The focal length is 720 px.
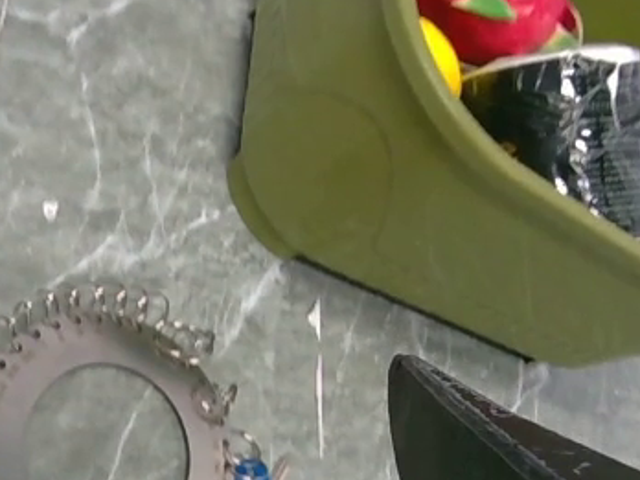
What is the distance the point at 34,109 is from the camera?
0.371 m

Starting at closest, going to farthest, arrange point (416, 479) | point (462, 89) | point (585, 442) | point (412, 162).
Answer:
point (416, 479) < point (412, 162) < point (462, 89) < point (585, 442)

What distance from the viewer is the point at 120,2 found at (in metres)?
0.441

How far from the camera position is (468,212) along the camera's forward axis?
0.364m

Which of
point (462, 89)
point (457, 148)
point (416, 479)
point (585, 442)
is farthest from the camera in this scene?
point (585, 442)

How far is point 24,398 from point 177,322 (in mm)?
96

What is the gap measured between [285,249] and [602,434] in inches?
13.32

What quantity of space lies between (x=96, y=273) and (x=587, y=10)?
42.8 centimetres

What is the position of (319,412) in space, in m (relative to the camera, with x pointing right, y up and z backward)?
(-0.001, -0.102, -0.424)

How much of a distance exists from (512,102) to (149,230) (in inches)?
8.18

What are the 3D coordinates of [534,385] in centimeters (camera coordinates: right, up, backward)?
(16.2, -11.3, -57.7)

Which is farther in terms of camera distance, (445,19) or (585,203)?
(445,19)

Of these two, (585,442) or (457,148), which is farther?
(585,442)

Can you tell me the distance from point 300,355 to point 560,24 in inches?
10.43

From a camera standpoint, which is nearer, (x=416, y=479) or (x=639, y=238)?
(x=416, y=479)

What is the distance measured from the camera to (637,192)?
40.0 cm

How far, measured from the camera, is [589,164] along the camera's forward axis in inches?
15.63

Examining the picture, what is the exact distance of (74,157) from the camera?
37.7cm

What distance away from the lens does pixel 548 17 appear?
47.2 centimetres

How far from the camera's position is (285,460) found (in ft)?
1.298

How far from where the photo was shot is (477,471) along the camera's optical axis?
102mm

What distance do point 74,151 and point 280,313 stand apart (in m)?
0.153

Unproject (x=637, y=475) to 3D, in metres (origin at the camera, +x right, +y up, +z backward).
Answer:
(0.038, -0.029, -0.091)
